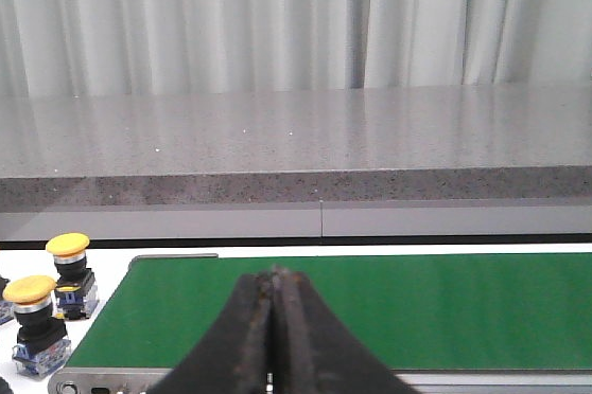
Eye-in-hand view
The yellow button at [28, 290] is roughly 3.6 centimetres across.
